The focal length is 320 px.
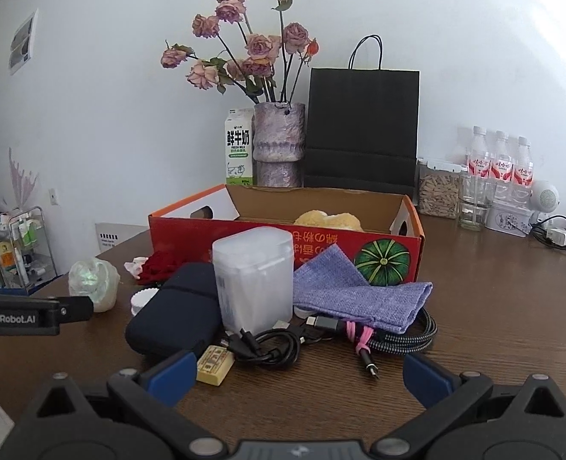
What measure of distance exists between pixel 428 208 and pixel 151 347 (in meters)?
0.634

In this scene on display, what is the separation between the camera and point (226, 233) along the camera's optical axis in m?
0.346

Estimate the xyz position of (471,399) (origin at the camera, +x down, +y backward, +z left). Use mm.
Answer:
(42, -62, -48)

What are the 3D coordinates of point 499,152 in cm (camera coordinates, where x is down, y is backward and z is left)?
(-20.8, -62.1, -50.9)

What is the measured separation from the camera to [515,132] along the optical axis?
61.3 cm

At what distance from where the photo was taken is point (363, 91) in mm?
653

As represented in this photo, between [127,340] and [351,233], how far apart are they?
230 millimetres

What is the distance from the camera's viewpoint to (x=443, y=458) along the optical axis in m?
0.042

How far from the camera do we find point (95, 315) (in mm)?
295

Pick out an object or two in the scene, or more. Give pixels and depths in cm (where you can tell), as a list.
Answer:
- white translucent container (253, 279): 23.9 cm
- dark blue case (176, 311): 25.2 cm
- red cardboard box (343, 243): 32.1 cm
- yellow plush toy (327, 220)
- crumpled plastic bag (93, 283): 27.7 cm
- purple cloth (352, 290): 28.1 cm

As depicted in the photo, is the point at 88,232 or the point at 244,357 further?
the point at 88,232

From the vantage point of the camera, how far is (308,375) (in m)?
0.218

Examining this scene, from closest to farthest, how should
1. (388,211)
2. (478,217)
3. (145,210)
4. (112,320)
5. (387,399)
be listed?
1. (387,399)
2. (112,320)
3. (388,211)
4. (478,217)
5. (145,210)

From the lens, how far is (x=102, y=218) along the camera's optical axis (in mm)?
1235

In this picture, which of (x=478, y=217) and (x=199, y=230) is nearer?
(x=199, y=230)

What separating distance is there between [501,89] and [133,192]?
4.061 feet

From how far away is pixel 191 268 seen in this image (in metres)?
0.323

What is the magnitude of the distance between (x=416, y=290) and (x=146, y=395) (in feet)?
0.822
